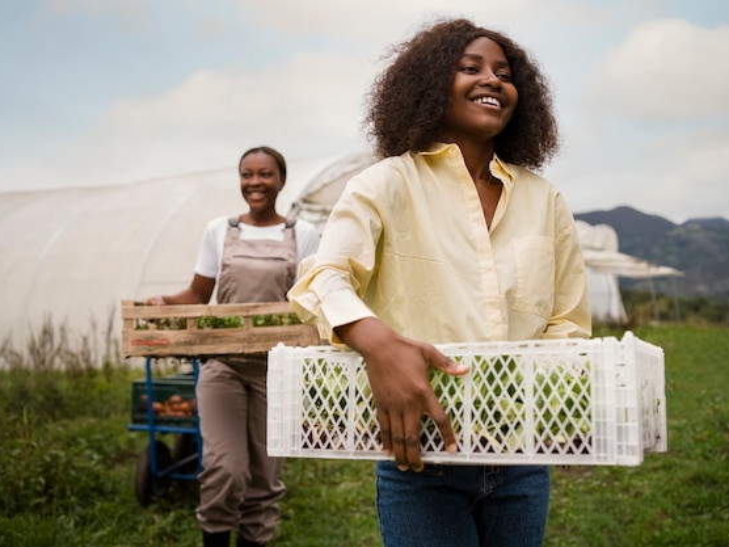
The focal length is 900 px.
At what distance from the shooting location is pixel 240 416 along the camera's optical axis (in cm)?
419

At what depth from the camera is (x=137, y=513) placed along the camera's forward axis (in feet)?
18.0

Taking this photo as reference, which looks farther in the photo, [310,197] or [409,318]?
[310,197]

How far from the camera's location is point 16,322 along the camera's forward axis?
1398cm

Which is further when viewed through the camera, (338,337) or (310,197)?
(310,197)

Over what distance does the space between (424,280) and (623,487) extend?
4590 millimetres

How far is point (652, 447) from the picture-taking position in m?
1.70

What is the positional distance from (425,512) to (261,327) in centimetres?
233

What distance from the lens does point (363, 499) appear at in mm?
5990

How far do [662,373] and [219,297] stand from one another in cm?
292

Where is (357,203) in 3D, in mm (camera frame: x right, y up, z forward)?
(-14, 138, 1783)

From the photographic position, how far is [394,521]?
1.85 m

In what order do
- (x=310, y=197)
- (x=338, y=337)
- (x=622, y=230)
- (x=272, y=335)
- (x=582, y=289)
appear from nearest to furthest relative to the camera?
(x=338, y=337), (x=582, y=289), (x=272, y=335), (x=310, y=197), (x=622, y=230)

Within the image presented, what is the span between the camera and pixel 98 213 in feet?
49.6

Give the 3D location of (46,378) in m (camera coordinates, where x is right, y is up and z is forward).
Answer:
(-2.87, -0.95, 8.17)

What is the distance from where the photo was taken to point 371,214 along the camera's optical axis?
5.85 ft

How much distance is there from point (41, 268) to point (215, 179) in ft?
10.1

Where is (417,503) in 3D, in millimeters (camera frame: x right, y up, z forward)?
(108, -467, 1823)

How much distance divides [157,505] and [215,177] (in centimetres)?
978

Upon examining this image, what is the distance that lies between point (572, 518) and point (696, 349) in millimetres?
8533

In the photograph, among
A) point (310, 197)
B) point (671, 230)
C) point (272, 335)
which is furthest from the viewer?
point (671, 230)

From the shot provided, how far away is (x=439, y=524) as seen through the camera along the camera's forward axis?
5.98ft

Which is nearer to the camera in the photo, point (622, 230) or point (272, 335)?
point (272, 335)
